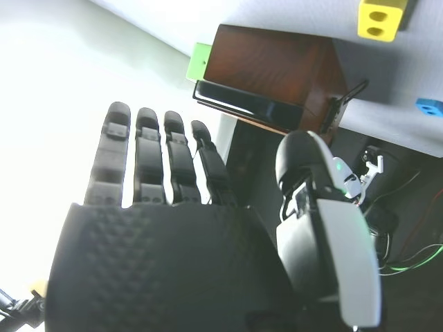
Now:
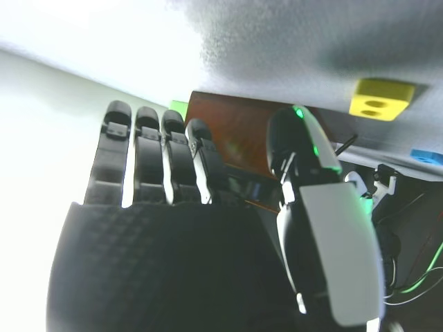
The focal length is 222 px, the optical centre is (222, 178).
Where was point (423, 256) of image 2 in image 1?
[419, 233]
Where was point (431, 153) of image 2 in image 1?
[434, 101]
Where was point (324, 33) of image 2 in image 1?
out of view
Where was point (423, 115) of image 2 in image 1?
[421, 39]
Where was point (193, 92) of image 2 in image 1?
[220, 25]
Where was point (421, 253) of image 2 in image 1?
[418, 229]
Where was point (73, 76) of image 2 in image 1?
[106, 12]
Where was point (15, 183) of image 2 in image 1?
[47, 110]
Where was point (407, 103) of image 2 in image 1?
[402, 11]
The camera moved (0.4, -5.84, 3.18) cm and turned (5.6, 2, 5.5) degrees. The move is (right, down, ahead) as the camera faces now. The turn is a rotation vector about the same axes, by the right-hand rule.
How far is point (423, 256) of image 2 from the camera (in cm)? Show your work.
Match in image 1: (419, 233)
Lens distortion: too large to triangulate
Depth by eye ≈ 61.6 cm
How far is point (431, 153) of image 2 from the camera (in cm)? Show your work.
Match in image 1: (434, 101)
Lens distortion: too large to triangulate
Depth by eye ≈ 22.0 cm
